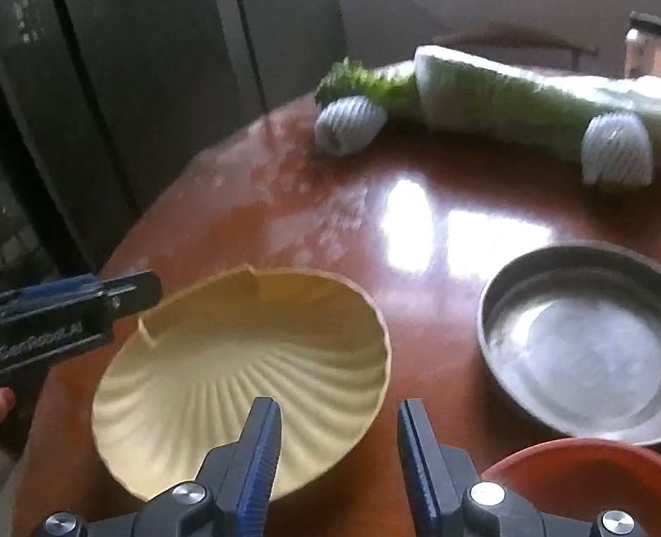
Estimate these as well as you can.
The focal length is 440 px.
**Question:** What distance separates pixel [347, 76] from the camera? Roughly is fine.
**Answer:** 43 centimeters.

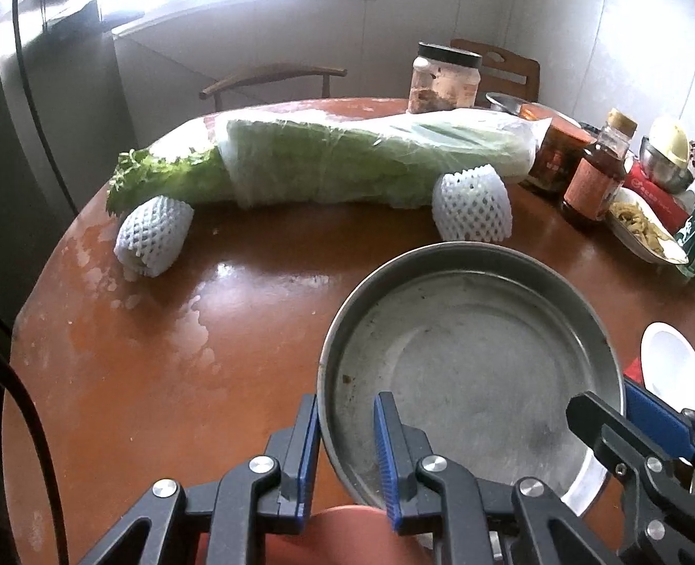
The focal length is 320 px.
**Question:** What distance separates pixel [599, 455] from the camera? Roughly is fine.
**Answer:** 7 centimeters.

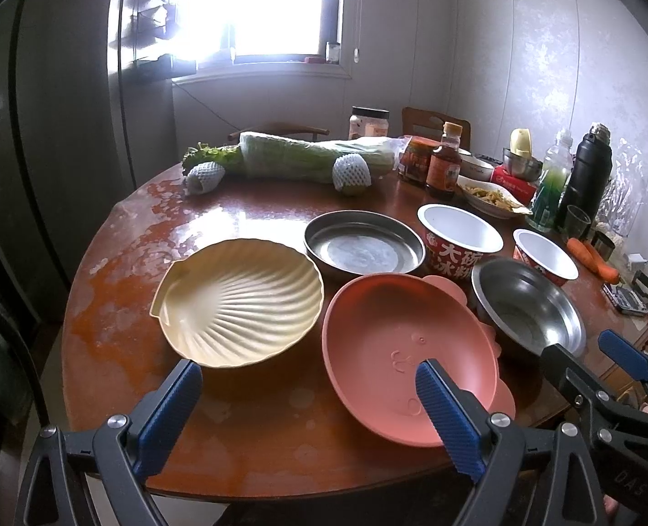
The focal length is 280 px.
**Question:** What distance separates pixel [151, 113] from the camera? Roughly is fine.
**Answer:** 86 centimeters.

